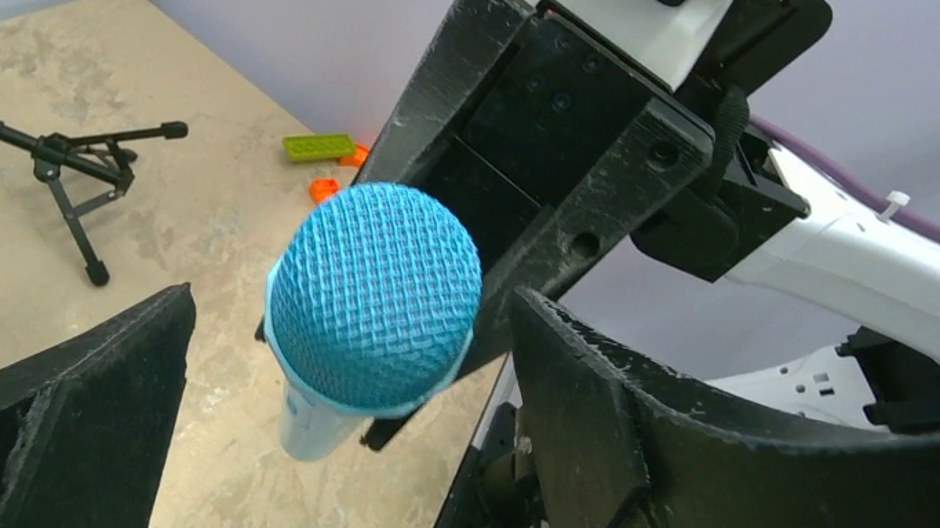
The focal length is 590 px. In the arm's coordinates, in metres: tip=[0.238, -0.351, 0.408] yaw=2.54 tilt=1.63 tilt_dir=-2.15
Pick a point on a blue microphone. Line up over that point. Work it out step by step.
Blue microphone: at (375, 279)
Going straight down, the gripper lands at: (350, 299)
Error right in the picture ≈ -0.009 m (as if seen from straight overhead; perspective puts the point's pixel right of the landing spot)
Error up in the picture ≈ -0.019 m (as if seen from straight overhead; perspective puts the point's pixel above the landing spot)
Picture right, in the arm's axes = (cos(yaw), sin(yaw)) = (cos(2.54), sin(2.54)) = (-0.824, 0.566)
Picture up, in the arm's axes = (-sin(yaw), cos(yaw)) = (-0.566, -0.824)
Move = error right × picture right + error up × picture up = -0.009 × (-0.824, 0.566) + (-0.019) × (-0.566, -0.824) = (0.018, 0.011) m
Goal = tip + move = (0.238, -0.351) + (0.018, 0.011) = (0.256, -0.340) m
Distance to move = √(0.018² + 0.011²) = 0.021 m
Lined up before the move (within 0.02 m)? 0.021 ≥ 0.02, so no
